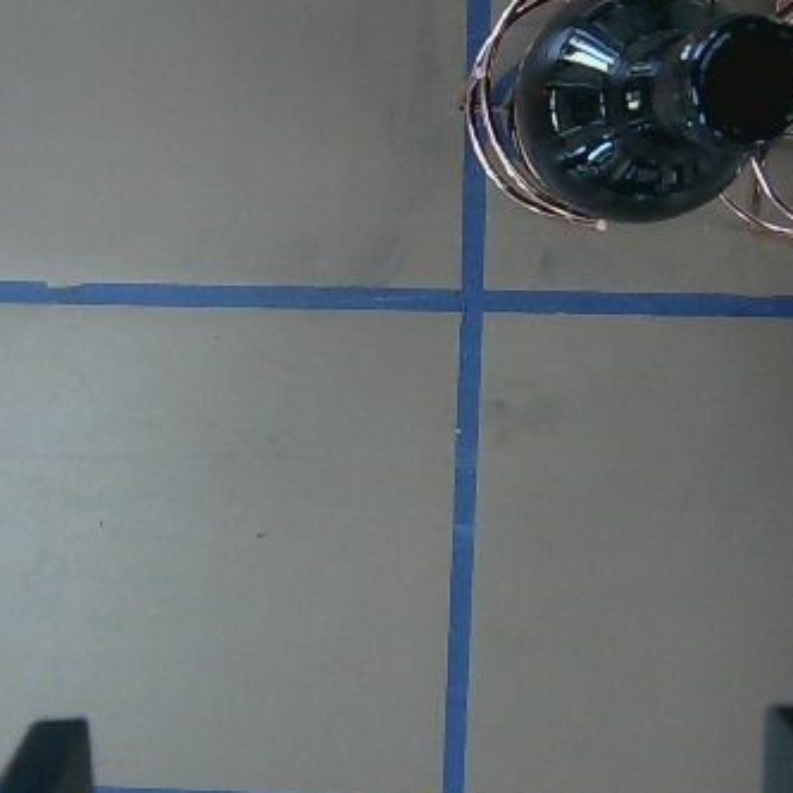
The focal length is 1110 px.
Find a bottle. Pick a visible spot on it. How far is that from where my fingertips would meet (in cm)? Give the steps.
Where the fingertips would meet: at (419, 730), depth ≈ 16.0 cm
Bottle: at (648, 91), depth ≈ 27.5 cm
Forward = object depth - fingertip depth = 27.5 - 16.0 = 11.5 cm
Right of the fingertips ≈ 6.5 cm
Down from the fingertips ≈ -11.7 cm
Total distance = sqrt(forward^2 + right^2 + down^2) = sqrt(11.5^2 + 6.5^2 + (-11.7)^2) = 17.6 cm
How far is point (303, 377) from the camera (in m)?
0.499
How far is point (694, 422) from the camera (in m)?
0.493
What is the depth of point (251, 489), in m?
0.506
